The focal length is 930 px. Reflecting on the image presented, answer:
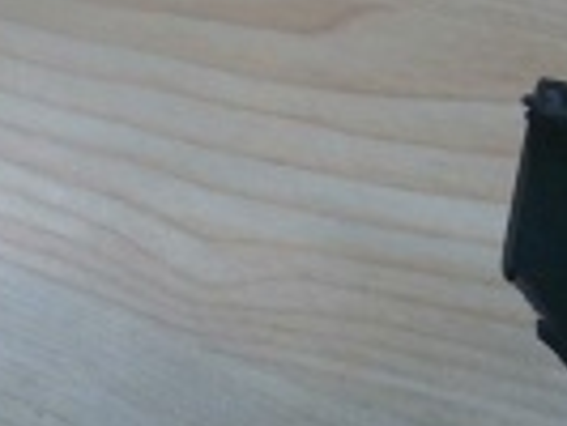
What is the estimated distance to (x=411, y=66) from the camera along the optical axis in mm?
183

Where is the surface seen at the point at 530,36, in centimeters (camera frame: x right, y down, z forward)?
(4.7, -3.5, 19.0)

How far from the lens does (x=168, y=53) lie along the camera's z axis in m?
0.183

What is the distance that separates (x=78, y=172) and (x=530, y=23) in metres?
0.094

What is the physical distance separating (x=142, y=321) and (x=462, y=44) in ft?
0.281

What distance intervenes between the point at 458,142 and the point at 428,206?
1.6 centimetres

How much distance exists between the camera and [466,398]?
0.467 ft

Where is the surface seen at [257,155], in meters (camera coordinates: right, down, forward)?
(-0.005, -0.010, 0.167)

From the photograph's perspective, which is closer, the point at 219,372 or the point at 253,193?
the point at 219,372

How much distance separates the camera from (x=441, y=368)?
14.5 cm

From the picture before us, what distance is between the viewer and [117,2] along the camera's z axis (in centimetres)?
19.1

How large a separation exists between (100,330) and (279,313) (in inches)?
1.09

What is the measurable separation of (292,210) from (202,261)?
18mm

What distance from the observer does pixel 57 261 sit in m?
0.151

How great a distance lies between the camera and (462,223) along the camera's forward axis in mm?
161

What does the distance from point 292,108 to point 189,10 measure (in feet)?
0.112

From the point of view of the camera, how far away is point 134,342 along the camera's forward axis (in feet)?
0.469

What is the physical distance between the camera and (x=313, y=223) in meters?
0.159

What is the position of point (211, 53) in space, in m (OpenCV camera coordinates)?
(-0.014, -0.032, 0.183)
